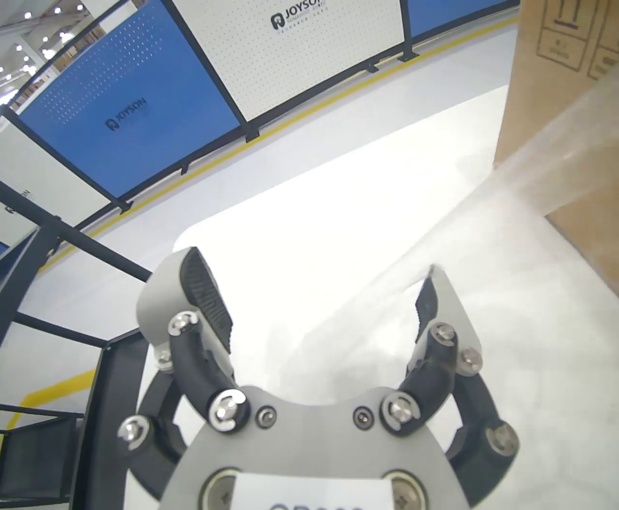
Pixel <120, 143> appears at a camera distance of 70.8 inches.
The scene depth at pixel <239, 35> is 60.6 inches.
The camera sees pixel <79, 183> at a depth of 74.5 inches.
Along the camera's viewing axis, pixel <434, 453> is 2.2 inches out.
The camera sees pixel <421, 172> at a depth of 9.8 inches.
Looking at pixel <116, 395> and pixel <494, 299>, the camera sits closer to pixel <494, 299>.
Pixel <421, 172> and pixel <120, 143> sit about 96.9 inches from each other.
A string stretched from pixel <494, 299> to pixel <79, 183> would measure 113.1 inches.
